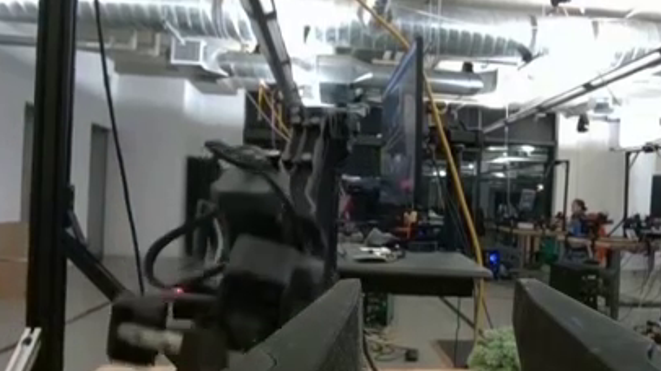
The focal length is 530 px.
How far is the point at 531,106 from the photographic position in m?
4.90

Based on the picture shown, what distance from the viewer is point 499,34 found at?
3.98 m

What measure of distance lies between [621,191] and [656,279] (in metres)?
1.03

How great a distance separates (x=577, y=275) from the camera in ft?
12.75

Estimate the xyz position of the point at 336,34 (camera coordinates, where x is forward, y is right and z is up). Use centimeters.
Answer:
(417.3, 5.9, 116.8)

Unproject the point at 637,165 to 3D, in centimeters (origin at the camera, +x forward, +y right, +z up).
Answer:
(475.4, 296.4, 20.4)

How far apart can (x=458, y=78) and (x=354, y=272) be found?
4065 millimetres

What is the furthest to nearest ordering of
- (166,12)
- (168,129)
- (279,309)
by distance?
(168,129) → (166,12) → (279,309)

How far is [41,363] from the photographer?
0.70 metres

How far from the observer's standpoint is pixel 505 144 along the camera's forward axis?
16.311 ft

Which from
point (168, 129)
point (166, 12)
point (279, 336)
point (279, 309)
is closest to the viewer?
point (279, 336)

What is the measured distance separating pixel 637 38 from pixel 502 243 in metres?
2.10

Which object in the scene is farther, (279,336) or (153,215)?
(153,215)

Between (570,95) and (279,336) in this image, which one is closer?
(279,336)

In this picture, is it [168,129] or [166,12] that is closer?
[166,12]

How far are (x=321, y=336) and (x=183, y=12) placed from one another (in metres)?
4.24

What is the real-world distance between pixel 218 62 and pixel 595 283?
3532 mm

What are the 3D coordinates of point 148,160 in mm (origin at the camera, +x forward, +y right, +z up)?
(5106, -1644, 226)

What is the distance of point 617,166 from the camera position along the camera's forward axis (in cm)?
484.4

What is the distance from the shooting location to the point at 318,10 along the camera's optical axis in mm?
4074

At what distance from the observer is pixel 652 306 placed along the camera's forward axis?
4.07 m

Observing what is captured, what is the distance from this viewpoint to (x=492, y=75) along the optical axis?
4814 mm

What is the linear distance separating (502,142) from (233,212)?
16.124 feet
